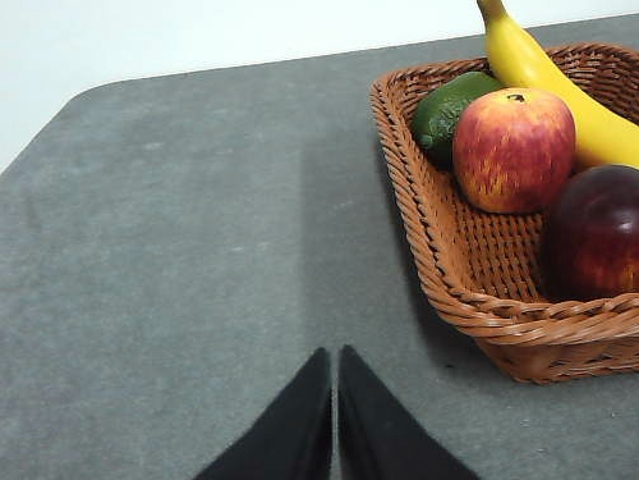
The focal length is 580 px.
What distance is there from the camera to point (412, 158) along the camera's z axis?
31.9 centimetres

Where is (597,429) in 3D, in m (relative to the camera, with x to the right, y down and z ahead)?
(0.112, 0.076, 0.235)

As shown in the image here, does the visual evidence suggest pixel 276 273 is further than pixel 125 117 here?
No

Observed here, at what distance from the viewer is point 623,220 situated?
0.241m

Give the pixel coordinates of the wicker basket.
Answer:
[467, 288]

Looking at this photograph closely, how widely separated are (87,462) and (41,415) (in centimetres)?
4.3

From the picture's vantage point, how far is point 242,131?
1.753ft

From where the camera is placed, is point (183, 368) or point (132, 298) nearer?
point (183, 368)

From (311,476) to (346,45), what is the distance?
65.8 cm

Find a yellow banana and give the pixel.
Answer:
(569, 96)

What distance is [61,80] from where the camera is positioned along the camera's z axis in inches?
27.39

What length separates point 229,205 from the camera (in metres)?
0.422

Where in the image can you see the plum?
[616, 233]

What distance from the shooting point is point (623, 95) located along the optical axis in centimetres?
40.5

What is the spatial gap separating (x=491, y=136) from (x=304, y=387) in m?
0.248

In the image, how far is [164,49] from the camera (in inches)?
26.80

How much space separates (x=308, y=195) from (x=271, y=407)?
330 mm

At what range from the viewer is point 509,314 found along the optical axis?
0.209 m

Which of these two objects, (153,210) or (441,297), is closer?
(441,297)

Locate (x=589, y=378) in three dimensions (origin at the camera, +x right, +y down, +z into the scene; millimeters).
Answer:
(119, 61, 256)

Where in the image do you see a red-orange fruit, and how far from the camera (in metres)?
(514, 150), 0.312 metres

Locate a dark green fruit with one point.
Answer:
(453, 114)
